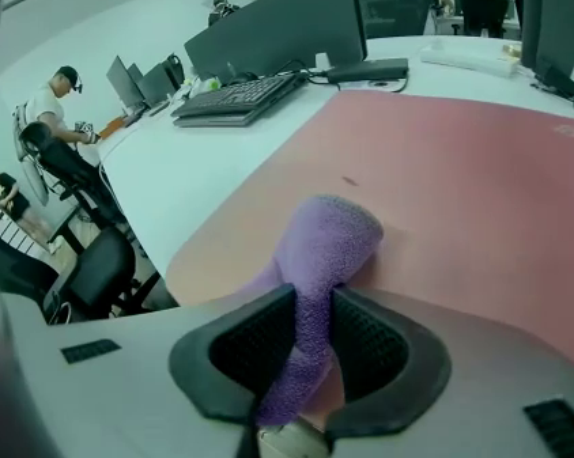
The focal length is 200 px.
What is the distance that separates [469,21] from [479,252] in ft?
8.733

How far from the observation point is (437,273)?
11.8cm

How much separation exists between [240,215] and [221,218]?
0.024 meters

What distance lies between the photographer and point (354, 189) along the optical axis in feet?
0.601

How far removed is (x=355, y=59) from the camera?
37.7 centimetres

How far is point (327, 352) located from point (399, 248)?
85 millimetres

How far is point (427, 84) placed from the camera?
0.855 feet

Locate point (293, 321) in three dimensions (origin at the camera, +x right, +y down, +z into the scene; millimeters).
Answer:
(2, 48, 106)

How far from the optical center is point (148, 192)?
339 millimetres

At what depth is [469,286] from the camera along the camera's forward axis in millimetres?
104

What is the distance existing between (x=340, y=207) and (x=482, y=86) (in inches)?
15.75

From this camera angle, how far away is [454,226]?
0.416 ft

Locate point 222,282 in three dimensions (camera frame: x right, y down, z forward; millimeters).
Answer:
(-55, 46, 177)

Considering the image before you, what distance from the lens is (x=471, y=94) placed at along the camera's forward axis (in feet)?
0.673

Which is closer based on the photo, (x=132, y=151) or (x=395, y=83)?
(x=395, y=83)

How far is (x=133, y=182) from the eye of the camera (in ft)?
1.315

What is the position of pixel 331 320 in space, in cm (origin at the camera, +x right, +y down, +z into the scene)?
(2.2, 4.9, 10.6)

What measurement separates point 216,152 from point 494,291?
0.392 m

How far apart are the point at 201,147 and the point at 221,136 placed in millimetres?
44

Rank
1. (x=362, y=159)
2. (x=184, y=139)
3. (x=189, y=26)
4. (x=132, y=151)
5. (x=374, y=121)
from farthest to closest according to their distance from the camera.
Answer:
(x=189, y=26)
(x=132, y=151)
(x=184, y=139)
(x=374, y=121)
(x=362, y=159)

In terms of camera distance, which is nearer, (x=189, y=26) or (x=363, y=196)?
(x=363, y=196)

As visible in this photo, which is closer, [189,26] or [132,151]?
[132,151]

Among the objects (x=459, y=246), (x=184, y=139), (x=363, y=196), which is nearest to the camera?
(x=459, y=246)
